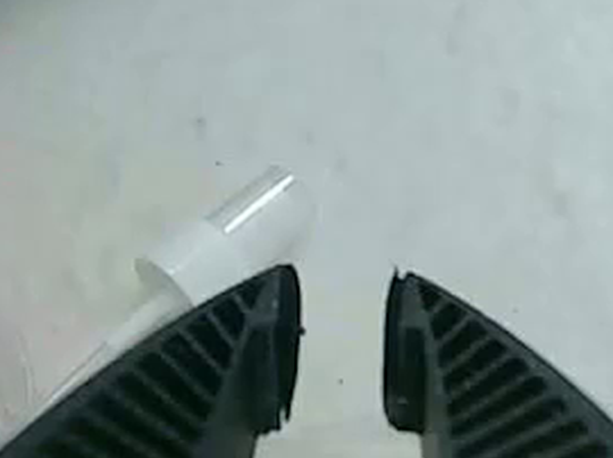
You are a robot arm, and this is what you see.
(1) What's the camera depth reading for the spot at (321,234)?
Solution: 25.6 centimetres
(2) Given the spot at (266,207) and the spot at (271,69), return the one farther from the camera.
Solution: The spot at (271,69)
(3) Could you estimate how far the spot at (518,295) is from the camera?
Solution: 22.8 centimetres
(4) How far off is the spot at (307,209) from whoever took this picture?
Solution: 25.8 centimetres
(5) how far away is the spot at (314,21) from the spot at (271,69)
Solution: 2.2 centimetres
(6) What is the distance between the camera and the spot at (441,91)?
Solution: 27.4 centimetres
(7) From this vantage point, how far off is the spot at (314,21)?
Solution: 30.8 centimetres
